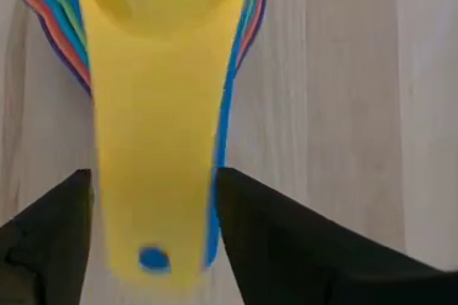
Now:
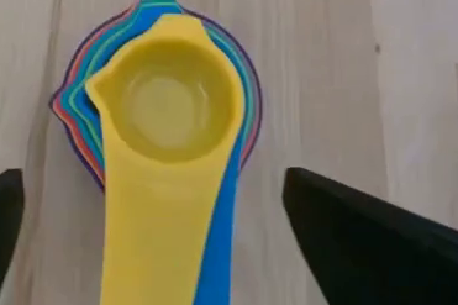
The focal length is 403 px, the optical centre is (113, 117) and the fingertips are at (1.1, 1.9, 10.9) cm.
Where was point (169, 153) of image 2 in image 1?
[165, 27]
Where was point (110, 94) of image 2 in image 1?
out of view
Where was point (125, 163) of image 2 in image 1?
[109, 38]
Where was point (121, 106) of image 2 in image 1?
out of view
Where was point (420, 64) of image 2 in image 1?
out of view
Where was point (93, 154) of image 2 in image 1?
[74, 50]
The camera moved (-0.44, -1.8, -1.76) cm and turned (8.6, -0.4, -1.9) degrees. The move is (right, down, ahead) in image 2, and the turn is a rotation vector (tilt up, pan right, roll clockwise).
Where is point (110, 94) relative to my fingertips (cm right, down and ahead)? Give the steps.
Match in image 1: out of view, so can't triangulate
Depth by eye ≈ 14.9 cm
Right of the camera = (x − centre x) × depth ÷ focal length = (110 − 113) × 14.9 ÷ 403 = -0.1 cm
Down from the camera = (y − centre y) × depth ÷ focal length = (94 − 117) × 14.9 ÷ 403 = -0.9 cm
From the fingertips = (right, down, depth) − fingertips = (-0.1, -0.9, 14.9) − (1.1, 1.9, 10.9) = (-1.2, -2.8, 4.0) cm
If I closed now, would that point be between the fingertips? no
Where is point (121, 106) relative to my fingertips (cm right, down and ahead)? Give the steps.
Match in image 1: out of view, so can't triangulate
Depth by eye ≈ 15.2 cm
Right of the camera = (x − centre x) × depth ÷ focal length = (121 − 113) × 15.2 ÷ 403 = 0.3 cm
Down from the camera = (y − centre y) × depth ÷ focal length = (106 − 117) × 15.2 ÷ 403 = -0.4 cm
From the fingertips = (right, down, depth) − fingertips = (0.3, -0.4, 15.2) − (1.1, 1.9, 10.9) = (-0.8, -2.3, 4.3) cm
If I closed now, would that point be between the fingertips? no
